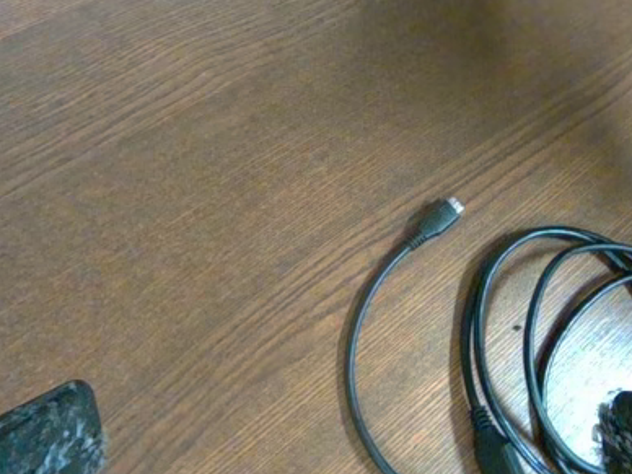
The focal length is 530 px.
(1) whats closer to the camera the surface at 406,460 or the surface at 409,233
Solution: Between the surface at 406,460 and the surface at 409,233, the one more in the foreground is the surface at 406,460.
(2) I'm trying to tell which is farther from the camera, the surface at 447,359 or the surface at 603,98.
Solution: Seen from the camera, of the surface at 447,359 and the surface at 603,98 the further one is the surface at 603,98.
(3) Compare the depth of the surface at 194,127 and the surface at 328,399; which is closer to the camera?
Solution: Between the surface at 328,399 and the surface at 194,127, the nearer to the camera turns out to be the surface at 328,399.
(4) Checking: how far is the surface at 434,279 from my camera right now?
Solution: The camera's distance to the surface at 434,279 comes out to 32 cm.
